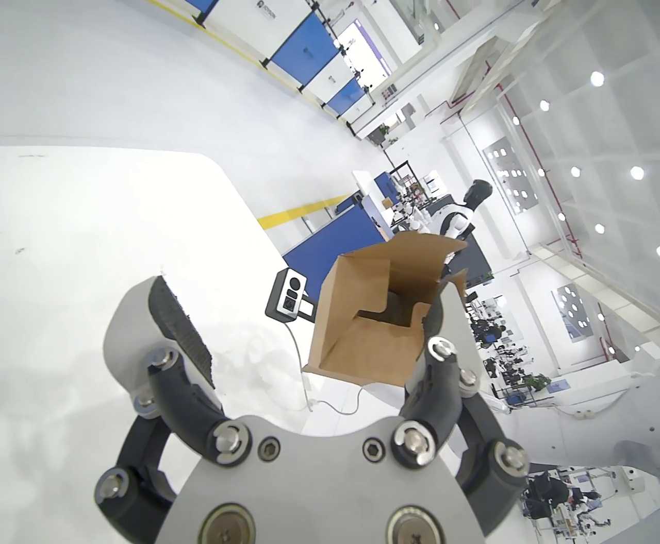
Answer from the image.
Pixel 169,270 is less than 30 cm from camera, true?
No.
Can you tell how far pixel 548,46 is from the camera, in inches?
156.2 in.
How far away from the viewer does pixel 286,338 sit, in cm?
52.3 cm.
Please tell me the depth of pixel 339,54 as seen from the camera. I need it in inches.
157.3 in.
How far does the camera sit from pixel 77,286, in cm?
27.9 cm.
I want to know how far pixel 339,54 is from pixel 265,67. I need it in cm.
133.9 cm.
